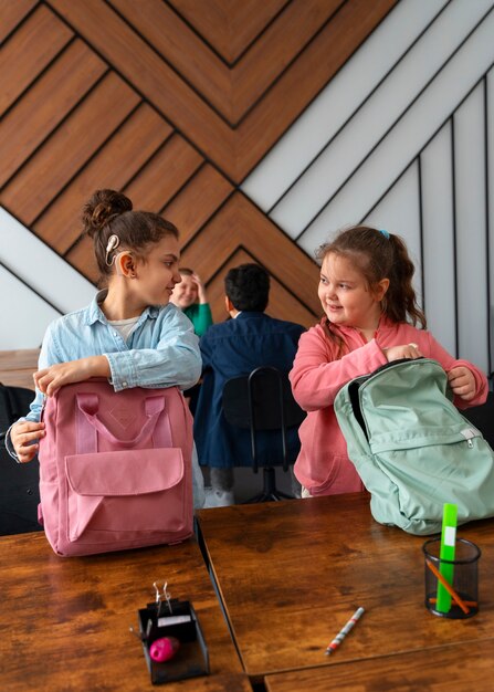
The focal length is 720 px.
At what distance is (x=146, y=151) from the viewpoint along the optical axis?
4.65 metres

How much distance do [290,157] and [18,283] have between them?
6.42ft

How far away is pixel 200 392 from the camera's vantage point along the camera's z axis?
135 inches

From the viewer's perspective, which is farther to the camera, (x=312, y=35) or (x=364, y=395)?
(x=312, y=35)

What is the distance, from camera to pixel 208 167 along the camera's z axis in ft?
15.5

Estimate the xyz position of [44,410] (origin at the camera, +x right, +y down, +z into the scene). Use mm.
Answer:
(-381, 122, 1354)

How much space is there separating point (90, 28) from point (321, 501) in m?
3.92

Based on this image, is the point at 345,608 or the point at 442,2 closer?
the point at 345,608

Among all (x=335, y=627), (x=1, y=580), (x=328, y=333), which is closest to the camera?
(x=335, y=627)

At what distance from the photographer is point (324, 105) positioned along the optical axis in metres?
4.77

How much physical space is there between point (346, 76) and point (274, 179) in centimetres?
83

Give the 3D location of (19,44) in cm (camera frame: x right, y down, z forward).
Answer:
(-142, -188, 448)

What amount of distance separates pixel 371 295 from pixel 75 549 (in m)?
0.95

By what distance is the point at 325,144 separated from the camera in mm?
4781

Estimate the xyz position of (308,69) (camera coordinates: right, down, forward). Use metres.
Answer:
(0.41, -1.82, 4.73)

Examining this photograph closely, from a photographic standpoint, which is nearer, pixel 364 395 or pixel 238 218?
pixel 364 395

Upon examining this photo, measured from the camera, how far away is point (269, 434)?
10.6 feet

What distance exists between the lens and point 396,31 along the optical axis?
475cm

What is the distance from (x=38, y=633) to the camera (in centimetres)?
108

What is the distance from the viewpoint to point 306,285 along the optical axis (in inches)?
191

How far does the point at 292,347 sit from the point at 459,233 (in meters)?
2.25

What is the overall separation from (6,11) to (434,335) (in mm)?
3495

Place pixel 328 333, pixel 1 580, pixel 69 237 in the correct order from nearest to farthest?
pixel 1 580
pixel 328 333
pixel 69 237
